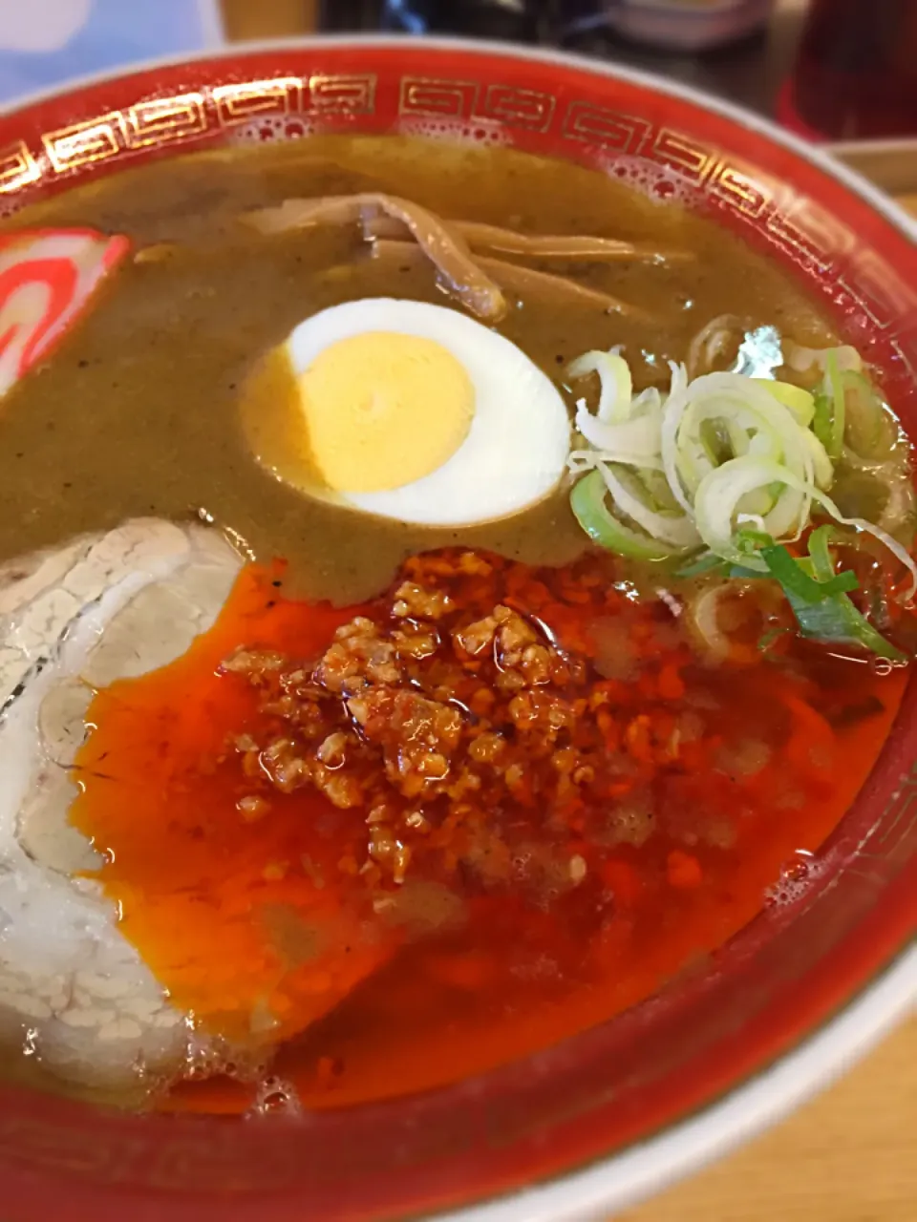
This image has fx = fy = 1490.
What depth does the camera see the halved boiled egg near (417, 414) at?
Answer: Approx. 252 mm
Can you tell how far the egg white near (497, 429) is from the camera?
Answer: Approx. 253 mm
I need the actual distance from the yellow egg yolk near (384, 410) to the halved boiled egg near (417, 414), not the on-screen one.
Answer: Approx. 6 mm
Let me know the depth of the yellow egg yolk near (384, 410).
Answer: Approx. 252 mm
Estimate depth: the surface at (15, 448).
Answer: Approx. 250 mm
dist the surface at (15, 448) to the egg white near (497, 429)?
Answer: Approx. 81 mm
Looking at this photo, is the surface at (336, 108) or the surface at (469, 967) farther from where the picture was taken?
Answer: The surface at (336, 108)
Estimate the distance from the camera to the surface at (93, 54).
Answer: Approx. 301 mm
